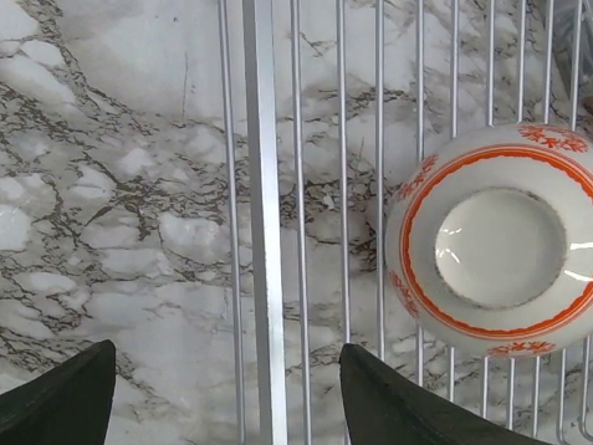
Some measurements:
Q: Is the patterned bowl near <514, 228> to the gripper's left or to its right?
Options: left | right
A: right
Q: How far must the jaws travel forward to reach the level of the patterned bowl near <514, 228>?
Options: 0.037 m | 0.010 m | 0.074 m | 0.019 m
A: 0.074 m
